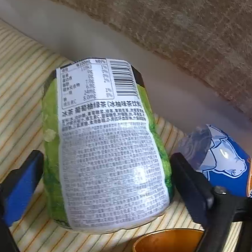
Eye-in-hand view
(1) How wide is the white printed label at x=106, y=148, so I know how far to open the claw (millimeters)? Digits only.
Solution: 49
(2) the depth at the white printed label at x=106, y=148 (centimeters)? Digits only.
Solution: 8.0
